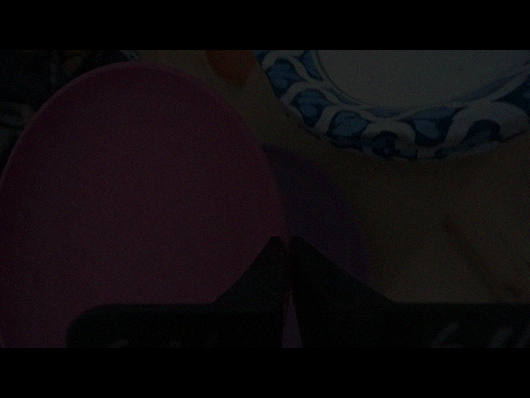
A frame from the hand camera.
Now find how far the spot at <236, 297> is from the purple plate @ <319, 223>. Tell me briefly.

Just about 14.6 centimetres.

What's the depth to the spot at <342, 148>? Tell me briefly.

Close to 15.2 centimetres.

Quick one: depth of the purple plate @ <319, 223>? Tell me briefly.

Around 19.9 centimetres.

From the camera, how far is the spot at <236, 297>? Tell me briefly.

6.1 centimetres or so.

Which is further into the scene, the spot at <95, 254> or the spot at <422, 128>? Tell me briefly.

The spot at <95, 254>.

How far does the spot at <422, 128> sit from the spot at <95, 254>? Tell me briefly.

18.3 centimetres or so.

